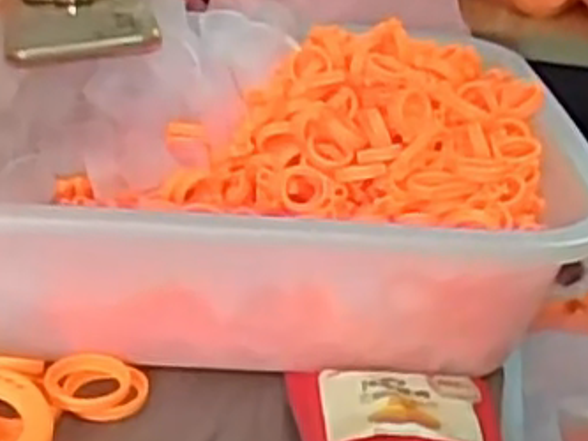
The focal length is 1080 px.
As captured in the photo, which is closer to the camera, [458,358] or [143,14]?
[458,358]

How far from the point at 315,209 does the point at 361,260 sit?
111 mm

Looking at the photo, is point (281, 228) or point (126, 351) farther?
point (126, 351)

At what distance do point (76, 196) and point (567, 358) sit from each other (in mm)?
387

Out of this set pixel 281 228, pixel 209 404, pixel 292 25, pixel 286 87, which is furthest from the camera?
pixel 292 25

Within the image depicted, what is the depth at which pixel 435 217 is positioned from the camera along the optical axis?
1.629 feet

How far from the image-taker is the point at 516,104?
1.813ft

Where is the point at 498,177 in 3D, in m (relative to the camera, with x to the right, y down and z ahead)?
(0.094, -0.020, 0.500)

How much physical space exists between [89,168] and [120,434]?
0.537ft

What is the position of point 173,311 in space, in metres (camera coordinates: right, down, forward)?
(-0.050, 0.037, 0.450)

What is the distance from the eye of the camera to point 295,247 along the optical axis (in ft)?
1.358

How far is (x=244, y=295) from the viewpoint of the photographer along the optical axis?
1.449 ft

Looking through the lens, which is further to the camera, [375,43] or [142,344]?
[375,43]

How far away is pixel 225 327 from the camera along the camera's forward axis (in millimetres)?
458

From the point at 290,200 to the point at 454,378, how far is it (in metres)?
0.125

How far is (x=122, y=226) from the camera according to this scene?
40.6 cm

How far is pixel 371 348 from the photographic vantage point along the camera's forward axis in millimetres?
463

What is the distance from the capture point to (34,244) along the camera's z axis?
0.413m

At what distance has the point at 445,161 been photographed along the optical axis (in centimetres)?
50.9

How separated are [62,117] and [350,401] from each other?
244 millimetres

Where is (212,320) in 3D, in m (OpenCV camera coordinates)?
(-0.034, 0.041, 0.455)

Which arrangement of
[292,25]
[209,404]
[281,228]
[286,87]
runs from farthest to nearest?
[292,25] > [286,87] > [209,404] > [281,228]

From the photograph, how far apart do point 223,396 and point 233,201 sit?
0.118 m
